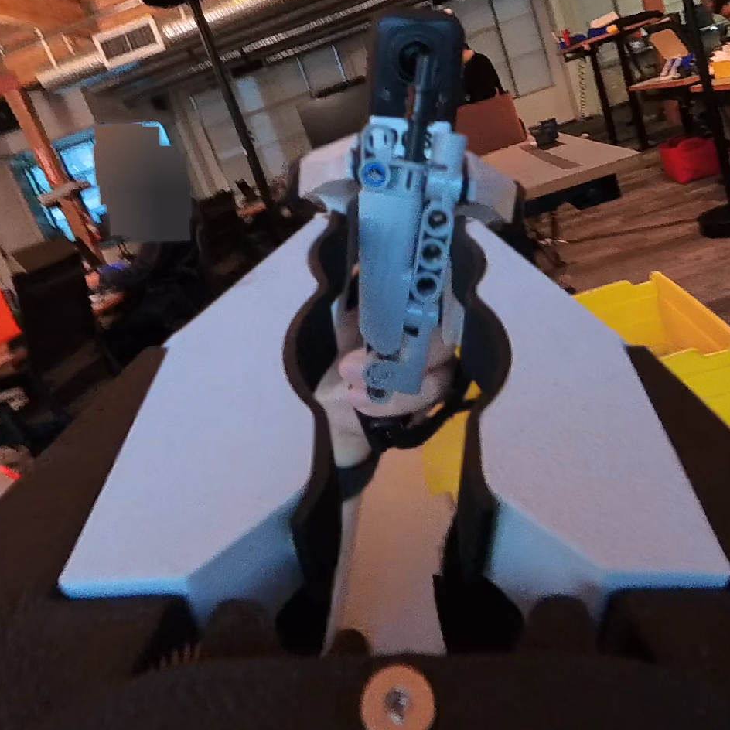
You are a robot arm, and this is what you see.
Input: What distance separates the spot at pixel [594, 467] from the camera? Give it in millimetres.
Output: 76 mm.
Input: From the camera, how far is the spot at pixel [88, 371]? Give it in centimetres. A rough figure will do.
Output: 264 cm.
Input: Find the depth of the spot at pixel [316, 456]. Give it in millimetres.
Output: 80 mm.
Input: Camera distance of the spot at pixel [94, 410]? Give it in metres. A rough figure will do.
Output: 0.09 m.
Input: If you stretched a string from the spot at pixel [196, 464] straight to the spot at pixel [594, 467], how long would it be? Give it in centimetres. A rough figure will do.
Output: 5 cm.
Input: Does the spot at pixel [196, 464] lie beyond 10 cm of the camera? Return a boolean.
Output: False
